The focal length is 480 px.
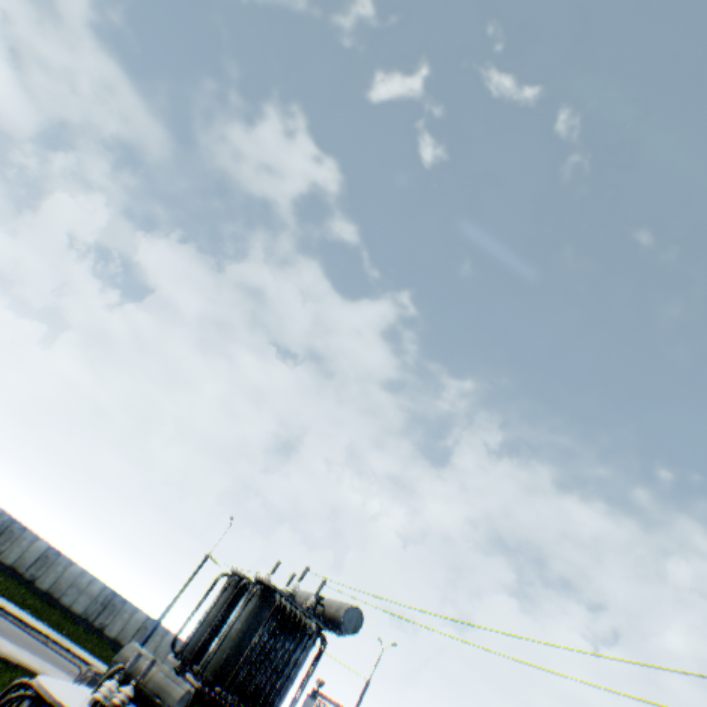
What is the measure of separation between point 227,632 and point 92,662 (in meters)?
28.5

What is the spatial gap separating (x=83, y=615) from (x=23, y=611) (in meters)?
13.1

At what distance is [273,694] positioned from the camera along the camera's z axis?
1467 cm

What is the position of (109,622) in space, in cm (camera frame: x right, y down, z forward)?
(-2145, 2361, 4855)

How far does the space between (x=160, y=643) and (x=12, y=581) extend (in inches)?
567

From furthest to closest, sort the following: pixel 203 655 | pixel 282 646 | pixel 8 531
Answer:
pixel 8 531 > pixel 203 655 > pixel 282 646

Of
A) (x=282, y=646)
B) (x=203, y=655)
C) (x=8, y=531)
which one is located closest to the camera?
(x=282, y=646)

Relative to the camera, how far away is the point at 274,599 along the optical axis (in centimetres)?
1525

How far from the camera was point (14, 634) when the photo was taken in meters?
30.2

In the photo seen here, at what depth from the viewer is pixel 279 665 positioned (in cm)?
1438

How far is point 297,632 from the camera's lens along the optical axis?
14.8 m

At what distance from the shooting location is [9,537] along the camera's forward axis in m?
46.6

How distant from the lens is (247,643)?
14654mm

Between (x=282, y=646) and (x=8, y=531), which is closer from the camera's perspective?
(x=282, y=646)

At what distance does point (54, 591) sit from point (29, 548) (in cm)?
442

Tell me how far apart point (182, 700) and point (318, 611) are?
620 centimetres

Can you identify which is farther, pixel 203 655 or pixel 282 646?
pixel 203 655

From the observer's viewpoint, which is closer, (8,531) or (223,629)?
(223,629)

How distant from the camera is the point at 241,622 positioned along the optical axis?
14852mm

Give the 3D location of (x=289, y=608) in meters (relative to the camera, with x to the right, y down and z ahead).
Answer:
(-1.67, 7.17, 14.90)

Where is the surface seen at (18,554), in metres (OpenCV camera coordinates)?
(-28.29, 16.72, 46.66)

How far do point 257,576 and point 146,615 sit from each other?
4179cm

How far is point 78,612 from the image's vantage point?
4767 cm
